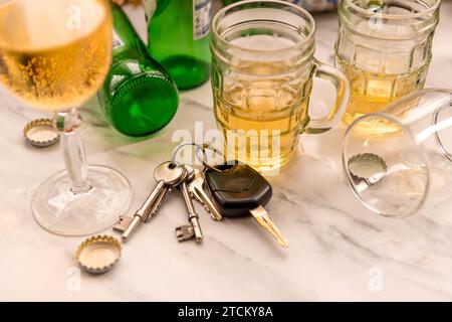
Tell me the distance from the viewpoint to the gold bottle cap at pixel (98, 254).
~67.1 cm
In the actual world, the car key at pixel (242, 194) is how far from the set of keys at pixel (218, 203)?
~1.8 cm
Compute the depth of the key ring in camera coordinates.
~74.0 cm
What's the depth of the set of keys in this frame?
~68.9 cm
